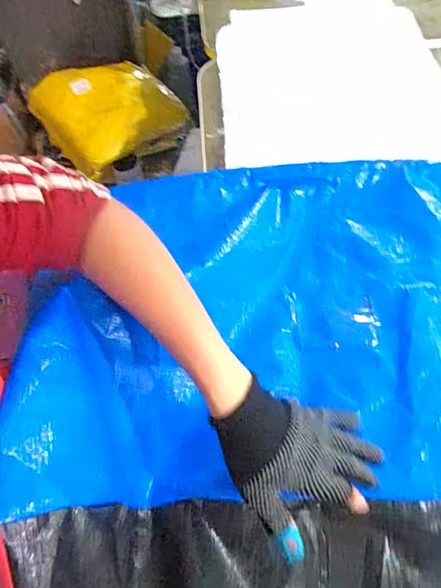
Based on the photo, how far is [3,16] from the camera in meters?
1.077

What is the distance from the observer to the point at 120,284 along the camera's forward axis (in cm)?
34.9

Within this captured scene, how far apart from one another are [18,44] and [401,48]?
972mm

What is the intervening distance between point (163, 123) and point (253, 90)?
259 millimetres

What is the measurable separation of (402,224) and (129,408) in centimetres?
40.5

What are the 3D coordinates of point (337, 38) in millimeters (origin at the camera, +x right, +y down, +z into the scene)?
(257, -562, 910)

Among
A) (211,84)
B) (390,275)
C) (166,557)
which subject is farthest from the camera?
(211,84)

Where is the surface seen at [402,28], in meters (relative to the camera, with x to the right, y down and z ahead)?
(0.372, -0.544, 0.850)

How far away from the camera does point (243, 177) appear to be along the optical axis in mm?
575

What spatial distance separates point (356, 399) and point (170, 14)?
2.700 feet

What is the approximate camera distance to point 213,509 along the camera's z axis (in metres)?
0.382

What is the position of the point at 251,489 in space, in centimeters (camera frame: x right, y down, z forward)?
(2.4, 15.3, 32.5)

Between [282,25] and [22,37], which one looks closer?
[282,25]

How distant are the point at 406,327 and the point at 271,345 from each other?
0.517 feet

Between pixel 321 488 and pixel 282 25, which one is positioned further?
pixel 282 25

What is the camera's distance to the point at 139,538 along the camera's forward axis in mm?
349

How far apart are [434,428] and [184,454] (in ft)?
0.839

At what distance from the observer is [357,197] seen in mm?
569

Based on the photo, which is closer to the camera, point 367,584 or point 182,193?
point 367,584

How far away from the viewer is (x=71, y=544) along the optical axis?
27.6 centimetres

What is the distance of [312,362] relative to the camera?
473mm

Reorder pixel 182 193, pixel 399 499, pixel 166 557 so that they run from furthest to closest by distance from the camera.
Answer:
pixel 182 193 > pixel 399 499 > pixel 166 557

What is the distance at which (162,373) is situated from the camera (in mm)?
434
